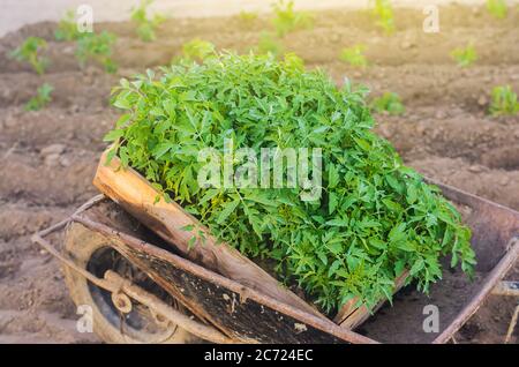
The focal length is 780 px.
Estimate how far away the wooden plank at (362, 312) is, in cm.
335.7
